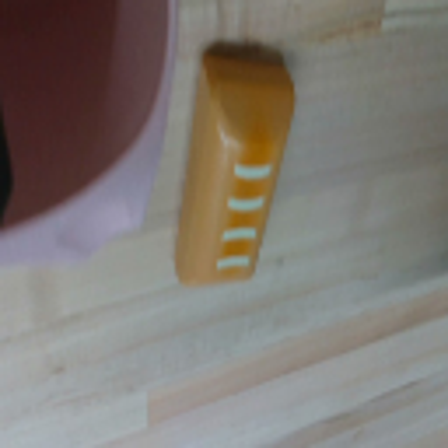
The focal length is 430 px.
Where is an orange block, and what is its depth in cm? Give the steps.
Location: (229, 166)
Opposite edges: (191, 158), (277, 171)
Size in pixels = √((277 - 191)² + (171 - 158)²) = 87 px
True size ≈ 4.3 cm
Distance = focal length · true size / size in pixels = 430 · 4.3 / 87 = 21.3 cm
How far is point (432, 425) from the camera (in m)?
0.526
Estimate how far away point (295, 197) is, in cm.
27.1
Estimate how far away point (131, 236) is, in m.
0.242
